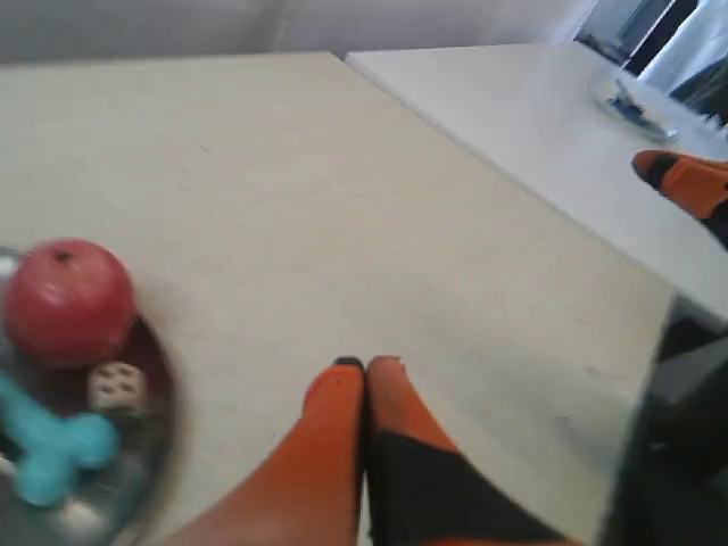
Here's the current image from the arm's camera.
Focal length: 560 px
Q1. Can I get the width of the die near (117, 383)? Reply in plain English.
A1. In reality, the die near (117, 383) is 3.5 centimeters wide.

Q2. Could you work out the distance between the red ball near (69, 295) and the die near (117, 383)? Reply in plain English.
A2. The 3D distance between the red ball near (69, 295) and the die near (117, 383) comes to 6.2 centimeters.

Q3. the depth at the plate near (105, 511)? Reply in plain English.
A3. The plate near (105, 511) lies at roughly 32.1 centimeters from the camera.

